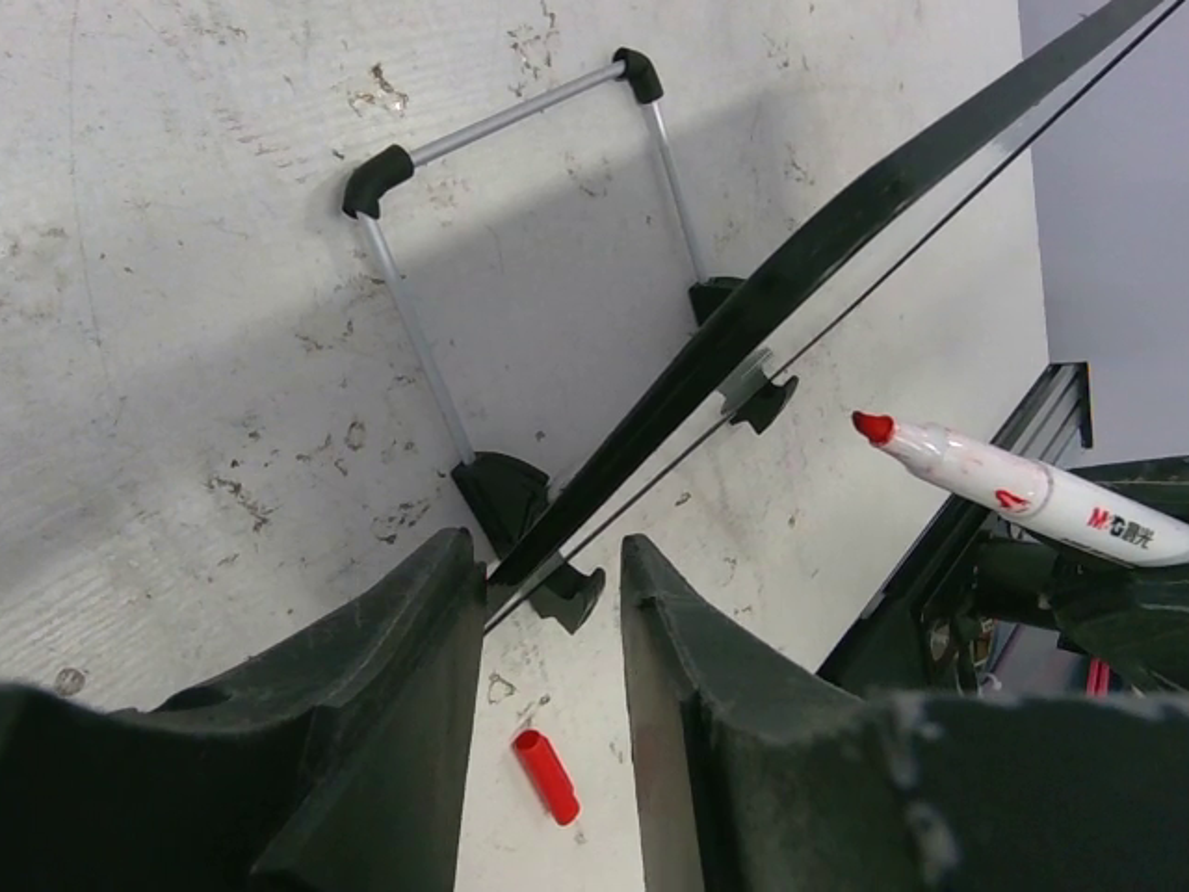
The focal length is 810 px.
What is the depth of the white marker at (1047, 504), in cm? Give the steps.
Physical size: about 1.0 cm
Endpoints: (1036, 531), (1062, 471)
Size in the image = sqrt((1062 - 1036)^2 + (531 - 471)^2) = 65 px
Distance from the camera = focal length * physical size / size in the image = 810 * 1.0 / 65 = 12.5 cm
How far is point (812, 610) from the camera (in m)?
0.454
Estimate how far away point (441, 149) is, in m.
0.254
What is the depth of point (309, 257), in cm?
23.4
